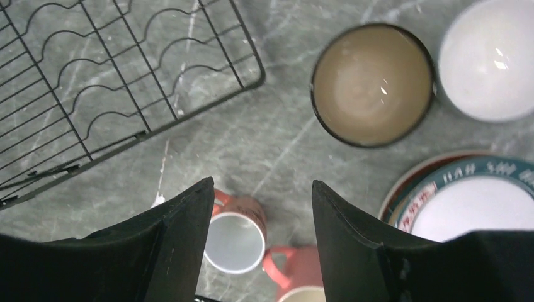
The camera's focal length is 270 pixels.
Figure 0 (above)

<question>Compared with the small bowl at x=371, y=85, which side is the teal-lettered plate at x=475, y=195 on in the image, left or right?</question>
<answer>right</answer>
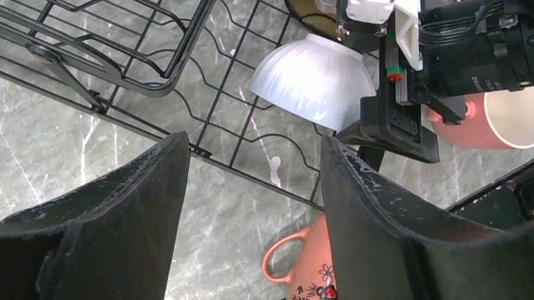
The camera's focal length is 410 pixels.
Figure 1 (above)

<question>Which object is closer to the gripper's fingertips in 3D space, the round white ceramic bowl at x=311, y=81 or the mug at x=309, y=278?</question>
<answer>round white ceramic bowl</answer>
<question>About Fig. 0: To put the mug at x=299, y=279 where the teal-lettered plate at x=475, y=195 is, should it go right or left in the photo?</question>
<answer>right</answer>
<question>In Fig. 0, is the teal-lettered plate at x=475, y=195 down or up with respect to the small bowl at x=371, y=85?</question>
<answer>down</answer>
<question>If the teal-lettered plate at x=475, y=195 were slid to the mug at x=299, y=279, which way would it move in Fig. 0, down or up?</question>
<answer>down</answer>
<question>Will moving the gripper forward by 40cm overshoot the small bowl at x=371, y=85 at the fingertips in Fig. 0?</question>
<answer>yes</answer>
